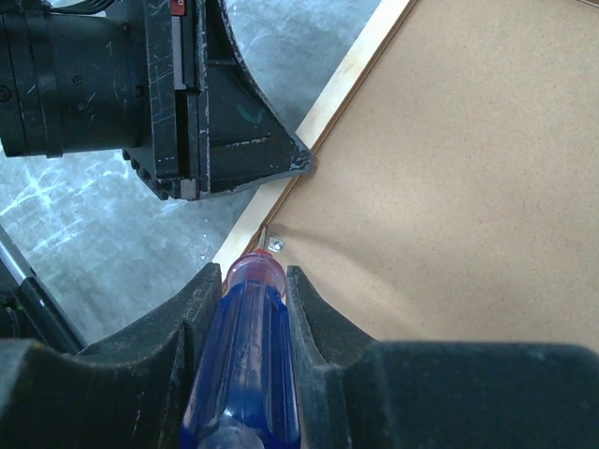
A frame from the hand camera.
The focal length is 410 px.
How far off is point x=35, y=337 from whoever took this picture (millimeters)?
About 302mm.
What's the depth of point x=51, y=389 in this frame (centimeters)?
About 3.6cm.
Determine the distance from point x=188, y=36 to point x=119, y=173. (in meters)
About 0.177m.
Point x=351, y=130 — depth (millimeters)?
About 248mm.
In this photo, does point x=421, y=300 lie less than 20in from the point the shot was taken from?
Yep.
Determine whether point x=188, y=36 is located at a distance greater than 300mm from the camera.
Nope.
